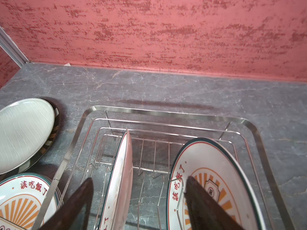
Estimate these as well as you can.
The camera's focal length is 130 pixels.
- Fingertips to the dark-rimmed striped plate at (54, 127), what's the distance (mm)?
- 336 millimeters
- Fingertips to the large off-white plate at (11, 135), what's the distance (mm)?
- 429 millimeters
